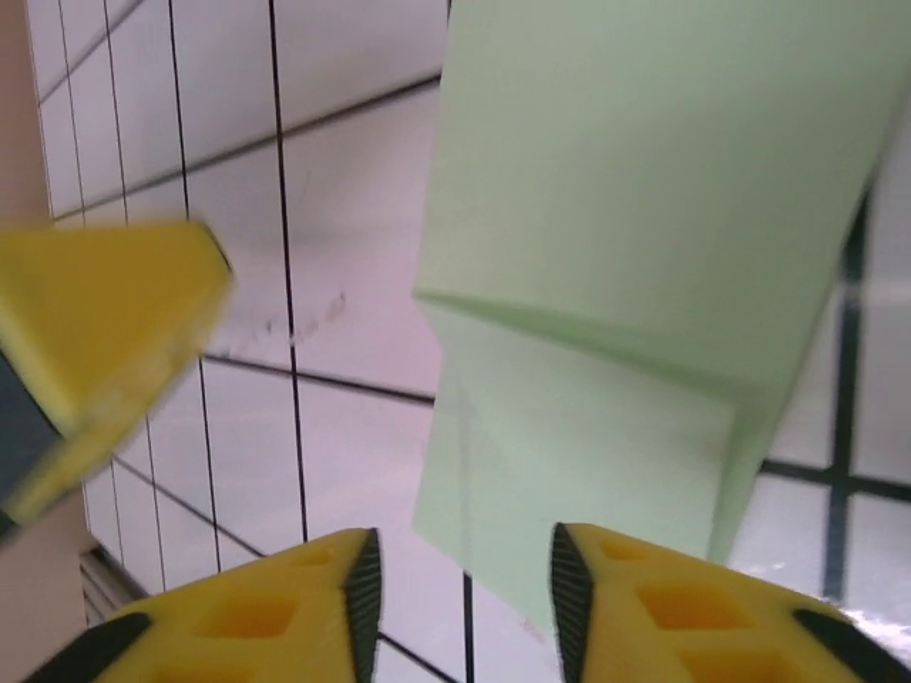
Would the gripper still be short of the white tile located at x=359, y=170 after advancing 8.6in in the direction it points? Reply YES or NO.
NO
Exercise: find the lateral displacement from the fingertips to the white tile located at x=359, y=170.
3.6cm left
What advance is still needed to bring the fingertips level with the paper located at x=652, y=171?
6.4cm
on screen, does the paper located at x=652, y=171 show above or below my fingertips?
above
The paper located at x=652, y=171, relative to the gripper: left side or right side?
right
